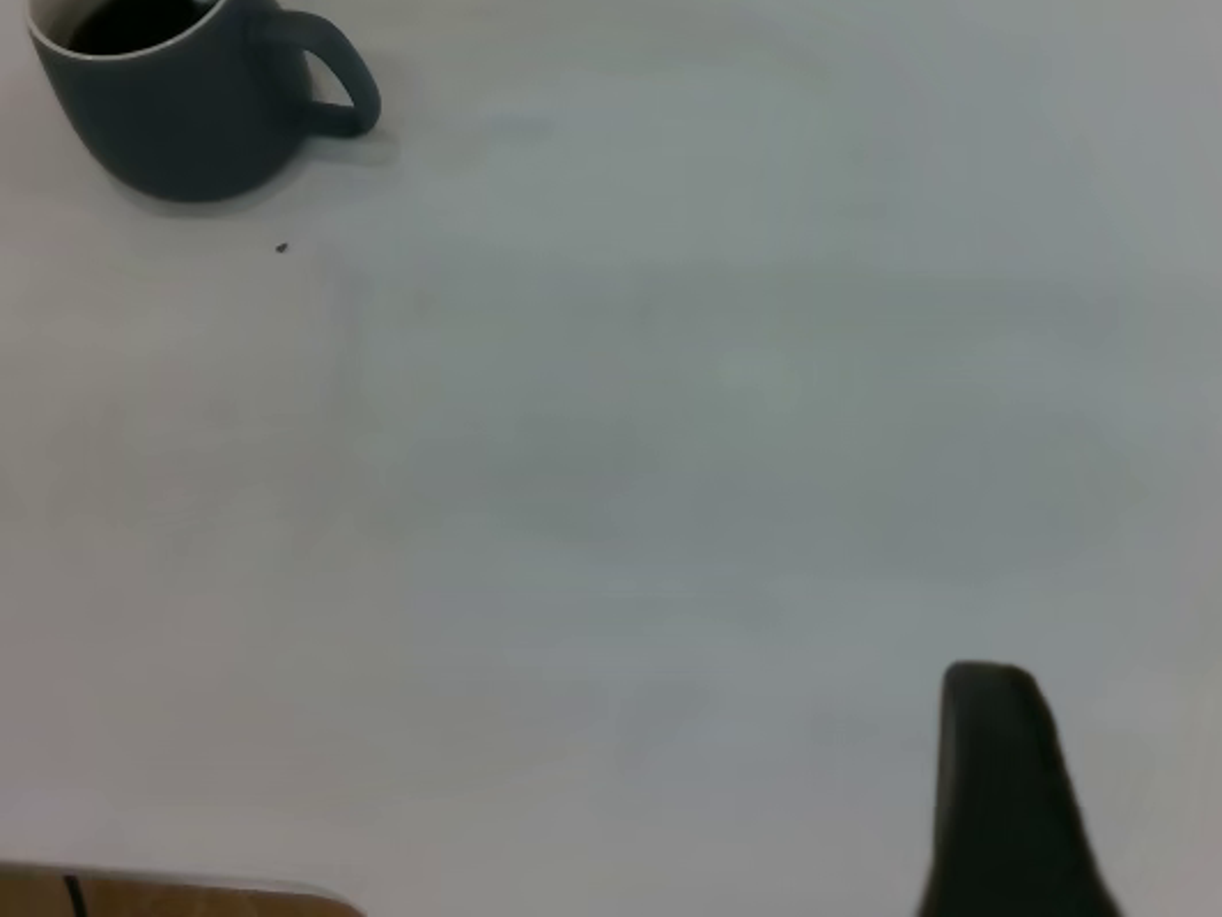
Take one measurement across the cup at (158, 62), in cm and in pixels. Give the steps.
True size ~ 9.1 cm
Opposite edges: (64, 110), (276, 4)
Size in pixels = sqrt((276 - 64)**2 + (110 - 4)**2) = 237 px
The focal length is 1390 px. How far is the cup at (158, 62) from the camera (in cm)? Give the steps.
Distance from the camera = focal length * true size / size in pixels = 1390 * 9.1 / 237 = 53.4 cm
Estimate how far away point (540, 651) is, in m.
0.482
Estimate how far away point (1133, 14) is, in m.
0.630
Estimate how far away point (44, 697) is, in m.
0.474
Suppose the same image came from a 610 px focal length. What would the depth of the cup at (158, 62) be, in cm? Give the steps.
Distance from the camera = focal length * true size / size in pixels = 610 * 9.1 / 237 = 23.4 cm
